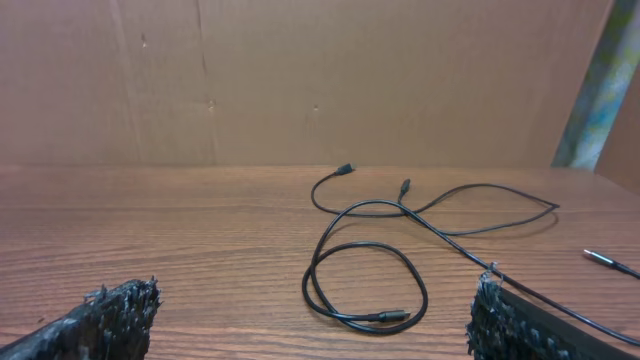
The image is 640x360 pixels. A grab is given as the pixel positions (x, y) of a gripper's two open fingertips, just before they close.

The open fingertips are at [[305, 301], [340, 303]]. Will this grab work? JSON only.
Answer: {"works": true}

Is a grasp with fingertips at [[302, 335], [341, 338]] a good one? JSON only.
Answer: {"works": false, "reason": "misses"}

